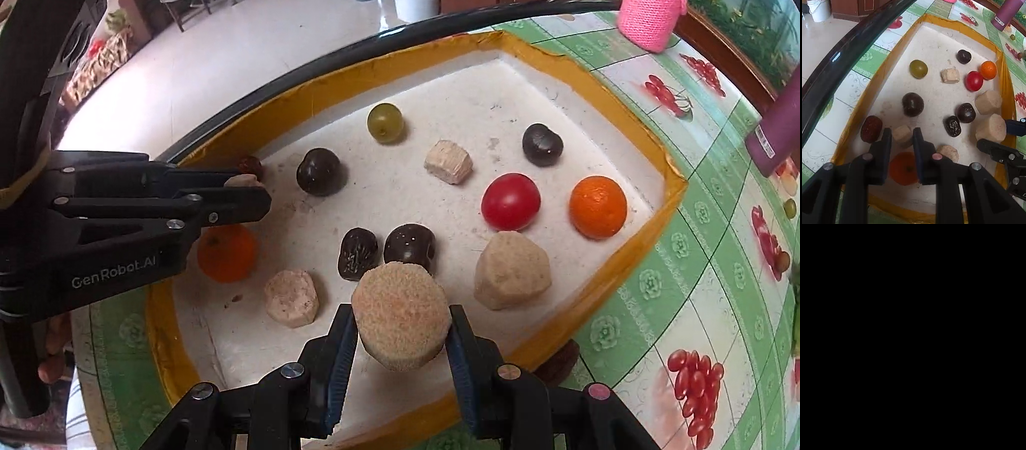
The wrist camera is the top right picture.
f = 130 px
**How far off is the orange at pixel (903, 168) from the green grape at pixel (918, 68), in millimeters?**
Approx. 119 millimeters.

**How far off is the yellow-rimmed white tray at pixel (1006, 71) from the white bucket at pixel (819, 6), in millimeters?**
Approx. 1809 millimeters.

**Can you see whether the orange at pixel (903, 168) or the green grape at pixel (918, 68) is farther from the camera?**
The green grape.

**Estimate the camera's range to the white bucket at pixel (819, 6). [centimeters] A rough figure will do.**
Approx. 104 centimeters.

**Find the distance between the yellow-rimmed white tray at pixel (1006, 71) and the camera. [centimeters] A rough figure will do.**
Approx. 18 centimeters.

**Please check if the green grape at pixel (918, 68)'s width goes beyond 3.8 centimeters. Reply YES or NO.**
NO.

